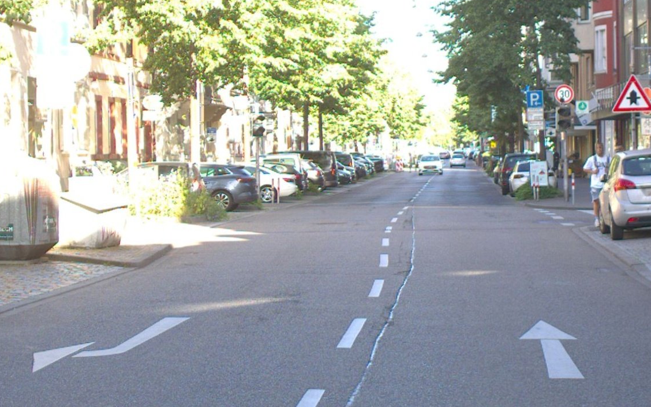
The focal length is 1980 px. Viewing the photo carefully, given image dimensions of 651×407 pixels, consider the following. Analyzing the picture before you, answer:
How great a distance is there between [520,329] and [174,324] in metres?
3.24

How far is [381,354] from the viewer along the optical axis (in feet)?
52.2

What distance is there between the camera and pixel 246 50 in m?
73.5

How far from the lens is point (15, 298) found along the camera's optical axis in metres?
21.8

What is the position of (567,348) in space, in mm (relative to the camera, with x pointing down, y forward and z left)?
(1181, 16231, -1973)

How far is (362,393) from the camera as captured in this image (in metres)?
13.2

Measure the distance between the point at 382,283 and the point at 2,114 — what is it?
30465 millimetres

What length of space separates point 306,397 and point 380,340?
13.7 ft

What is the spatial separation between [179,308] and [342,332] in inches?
123

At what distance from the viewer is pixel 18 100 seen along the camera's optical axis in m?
55.8

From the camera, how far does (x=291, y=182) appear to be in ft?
217

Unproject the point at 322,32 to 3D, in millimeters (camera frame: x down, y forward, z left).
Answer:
(-6375, 74274, 128)

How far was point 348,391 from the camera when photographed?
43.6 ft

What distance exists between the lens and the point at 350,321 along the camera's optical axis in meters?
18.8

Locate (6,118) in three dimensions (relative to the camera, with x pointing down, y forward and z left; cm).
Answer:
(-229, 5346, 867)

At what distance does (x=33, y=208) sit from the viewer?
1110 inches
